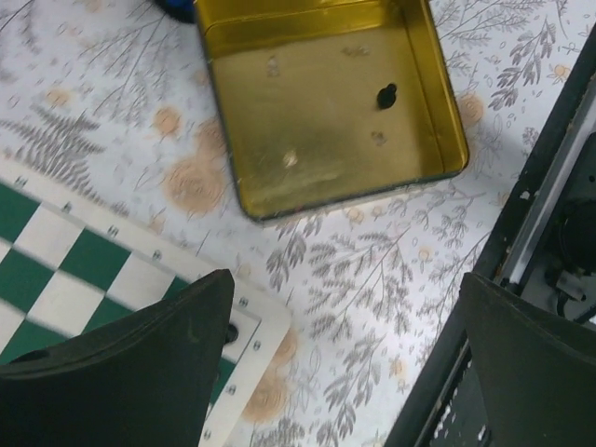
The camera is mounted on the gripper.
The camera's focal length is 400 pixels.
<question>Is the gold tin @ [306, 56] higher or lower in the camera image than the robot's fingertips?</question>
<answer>Higher</answer>
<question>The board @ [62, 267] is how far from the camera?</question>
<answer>Approximately 29.2cm</answer>
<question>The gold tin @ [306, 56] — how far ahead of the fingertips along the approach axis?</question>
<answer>Approximately 24.3cm</answer>
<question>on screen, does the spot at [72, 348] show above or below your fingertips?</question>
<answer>Below</answer>
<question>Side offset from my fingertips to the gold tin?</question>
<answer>Left: 3.8cm</answer>
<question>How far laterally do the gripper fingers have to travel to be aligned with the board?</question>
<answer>Left: 21.2cm</answer>
